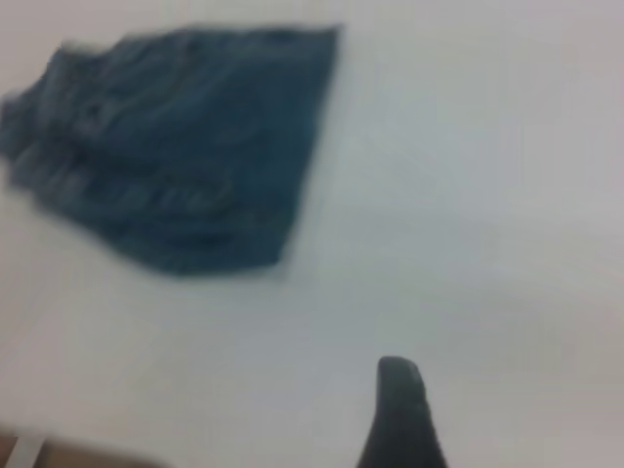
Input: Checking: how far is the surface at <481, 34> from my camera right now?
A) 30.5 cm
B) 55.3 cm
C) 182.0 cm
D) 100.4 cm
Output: B) 55.3 cm
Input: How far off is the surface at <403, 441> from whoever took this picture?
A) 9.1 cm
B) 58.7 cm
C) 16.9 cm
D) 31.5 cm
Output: A) 9.1 cm
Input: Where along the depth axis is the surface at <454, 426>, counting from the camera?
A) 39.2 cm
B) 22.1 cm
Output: A) 39.2 cm
